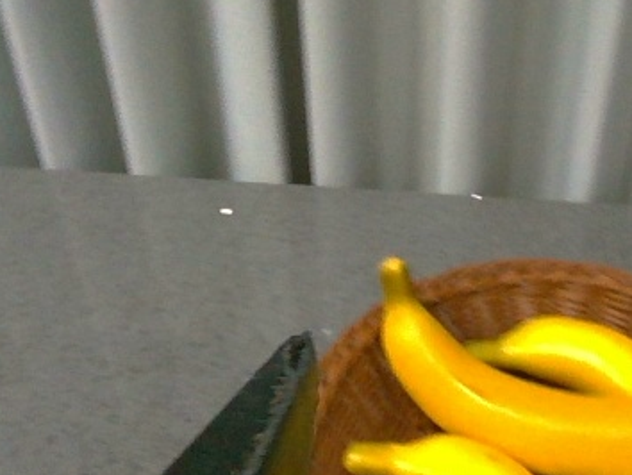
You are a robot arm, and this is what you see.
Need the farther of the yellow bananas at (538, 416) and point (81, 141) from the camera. Point (81, 141)
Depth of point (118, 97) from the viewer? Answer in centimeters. About 64.6 centimeters
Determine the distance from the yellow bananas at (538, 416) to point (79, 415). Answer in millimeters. About 262 millimeters
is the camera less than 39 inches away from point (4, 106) Yes
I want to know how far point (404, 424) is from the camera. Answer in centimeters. About 39.5 centimeters
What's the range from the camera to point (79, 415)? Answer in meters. About 0.438 meters
